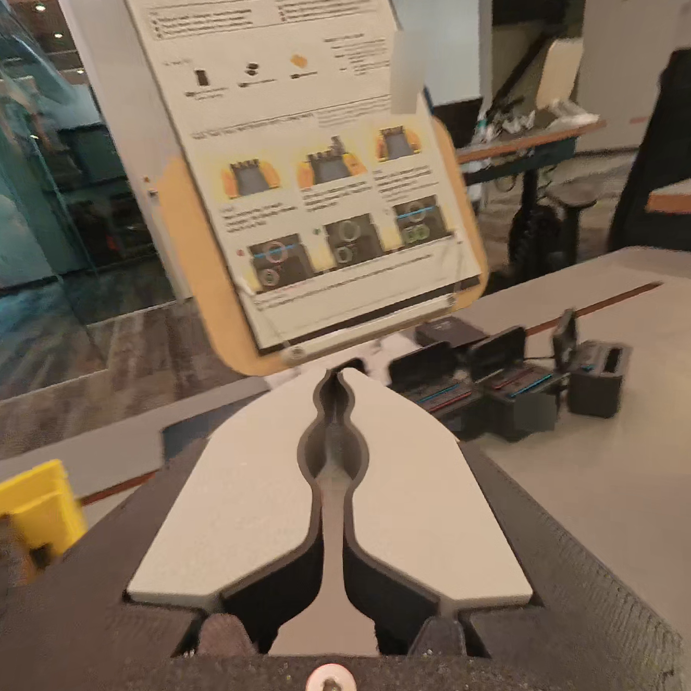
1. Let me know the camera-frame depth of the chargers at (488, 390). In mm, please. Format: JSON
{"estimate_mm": 417}
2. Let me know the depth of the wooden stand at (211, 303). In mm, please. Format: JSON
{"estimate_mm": 440}
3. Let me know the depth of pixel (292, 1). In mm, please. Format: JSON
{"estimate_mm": 509}
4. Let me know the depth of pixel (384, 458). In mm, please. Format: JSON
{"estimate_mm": 88}
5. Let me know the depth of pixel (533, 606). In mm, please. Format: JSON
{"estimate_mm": 58}
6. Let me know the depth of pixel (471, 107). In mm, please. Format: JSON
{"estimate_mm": 2232}
